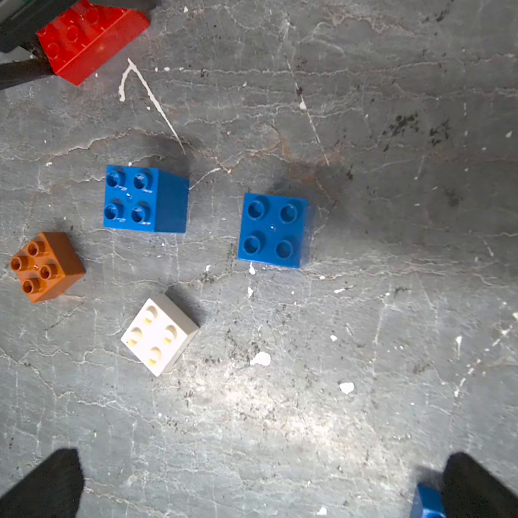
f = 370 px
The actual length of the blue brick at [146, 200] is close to 1.8 inches.
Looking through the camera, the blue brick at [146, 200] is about 7.7 inches away.
